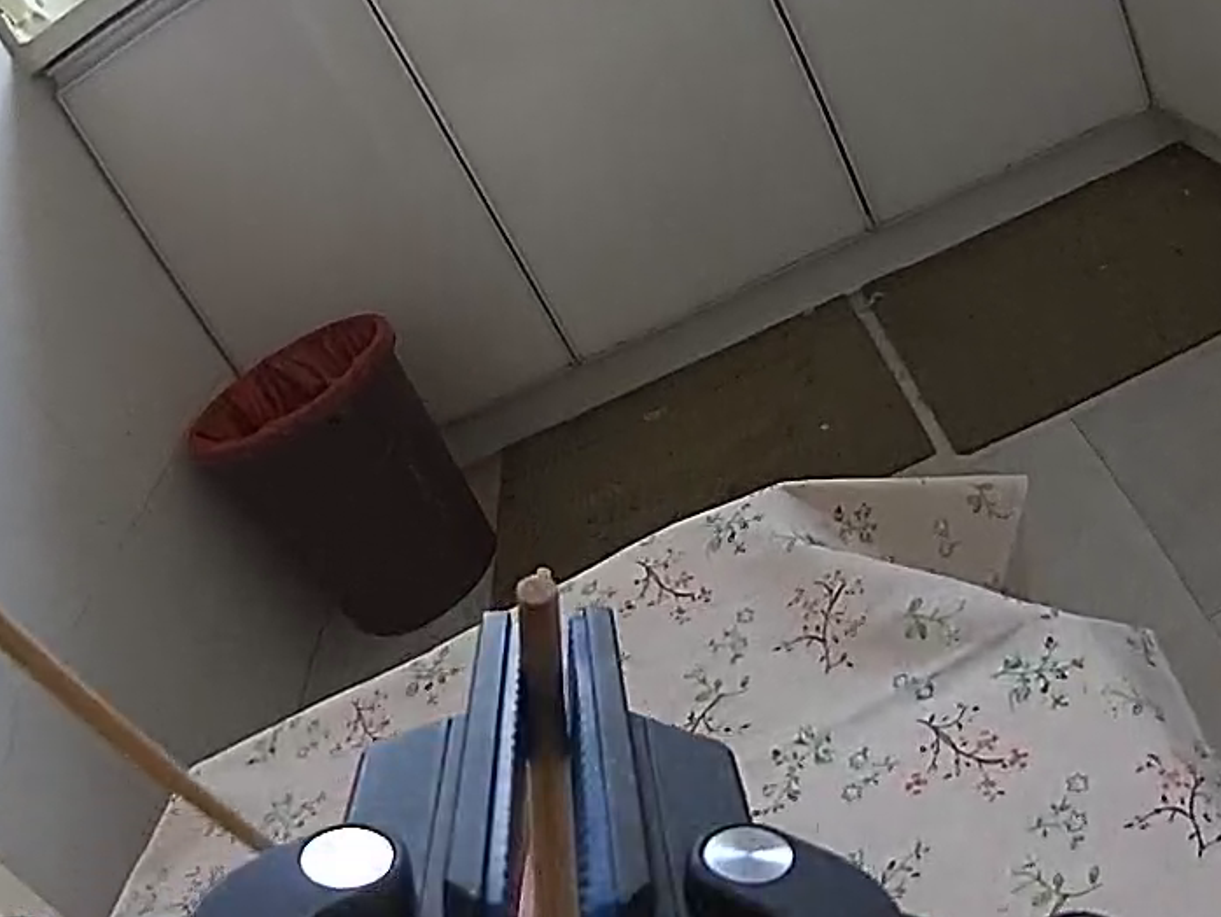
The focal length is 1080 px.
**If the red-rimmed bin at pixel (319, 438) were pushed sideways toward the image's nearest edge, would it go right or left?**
left

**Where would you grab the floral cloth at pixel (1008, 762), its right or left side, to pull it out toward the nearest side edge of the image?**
right

